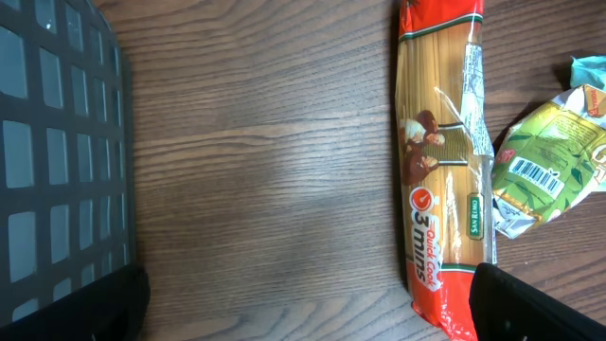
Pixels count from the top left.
After going 0.085 metres forward, am I still short of the green snack packet located at [550, 162]?
A) No
B) Yes
B)

After going 0.068 metres forward, am I still short of the pasta packet located at [447, 154]?
A) Yes
B) No
A)

Should the TCP slide left or right to align with the green snack packet located at [550, 162]?
A) left
B) right
B)

is the pasta packet located at [447, 154] more right than the gripper fingers
A) No
B) Yes
B)

